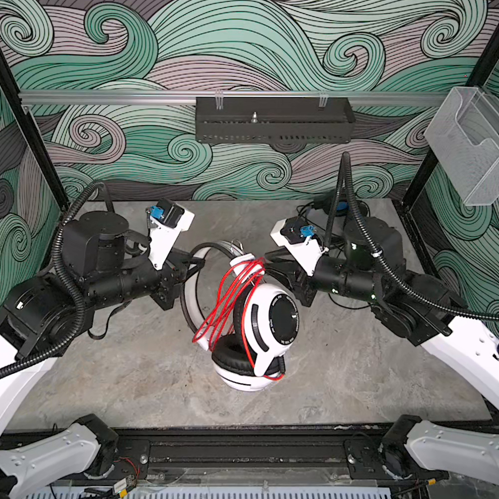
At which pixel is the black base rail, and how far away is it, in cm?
(147, 454), 75.0 cm
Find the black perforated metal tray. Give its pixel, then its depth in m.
(311, 120), 0.991 m
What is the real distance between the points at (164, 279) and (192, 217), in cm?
9.4
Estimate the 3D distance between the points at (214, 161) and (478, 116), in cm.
72.1
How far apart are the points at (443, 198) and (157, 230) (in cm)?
99.3
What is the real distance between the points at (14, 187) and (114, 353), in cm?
53.5
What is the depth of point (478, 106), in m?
0.92
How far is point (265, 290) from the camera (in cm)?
48.5
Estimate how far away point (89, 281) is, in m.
0.41
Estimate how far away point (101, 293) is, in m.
0.45
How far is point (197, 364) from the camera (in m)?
0.89
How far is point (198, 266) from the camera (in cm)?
57.8
